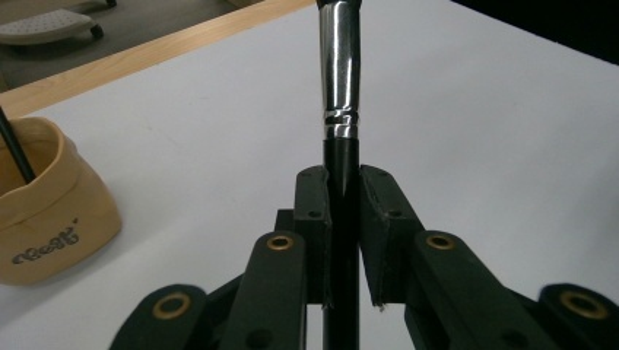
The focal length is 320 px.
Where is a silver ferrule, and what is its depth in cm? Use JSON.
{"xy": [340, 53], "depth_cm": 8.8}
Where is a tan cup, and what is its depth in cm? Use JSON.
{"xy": [59, 212], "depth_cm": 18.3}
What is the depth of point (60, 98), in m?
0.358
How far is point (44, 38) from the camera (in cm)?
140.5
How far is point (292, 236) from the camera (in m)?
0.072
